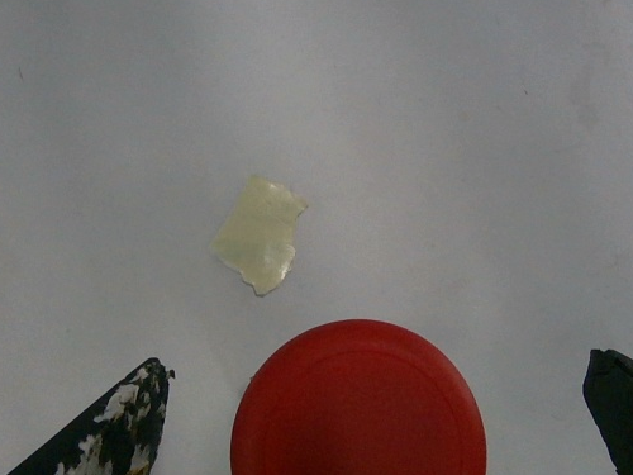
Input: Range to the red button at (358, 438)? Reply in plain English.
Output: The range from the camera to the red button at (358, 438) is 71 mm.
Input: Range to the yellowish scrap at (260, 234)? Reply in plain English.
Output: The range from the camera to the yellowish scrap at (260, 234) is 152 mm.
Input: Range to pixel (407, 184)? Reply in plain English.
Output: The range from the camera to pixel (407, 184) is 160 mm.
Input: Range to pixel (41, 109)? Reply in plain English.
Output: The range from the camera to pixel (41, 109) is 160 mm.
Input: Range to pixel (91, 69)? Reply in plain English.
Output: The range from the camera to pixel (91, 69) is 165 mm.
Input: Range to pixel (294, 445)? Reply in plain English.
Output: The range from the camera to pixel (294, 445) is 71 mm.
